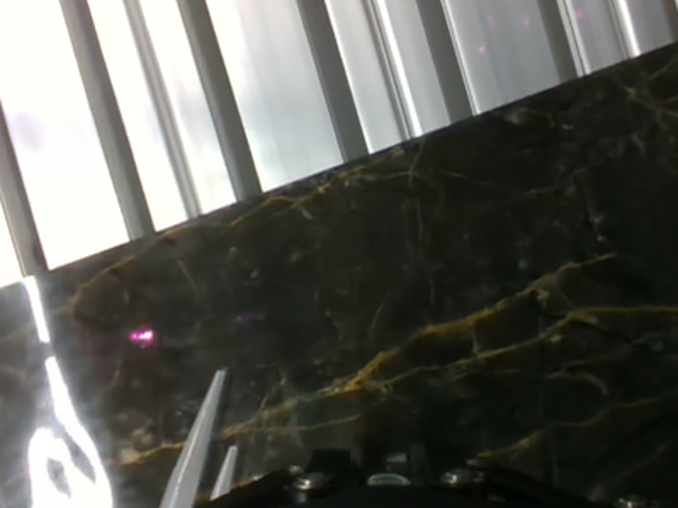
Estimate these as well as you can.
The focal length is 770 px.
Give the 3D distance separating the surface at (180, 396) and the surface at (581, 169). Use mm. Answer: 159mm
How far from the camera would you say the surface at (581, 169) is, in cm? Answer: 25.7cm
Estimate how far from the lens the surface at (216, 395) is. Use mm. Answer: 270mm
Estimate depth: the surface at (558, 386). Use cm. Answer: 25.8cm
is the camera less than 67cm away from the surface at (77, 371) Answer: yes
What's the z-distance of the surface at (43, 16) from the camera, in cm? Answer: 27.8cm
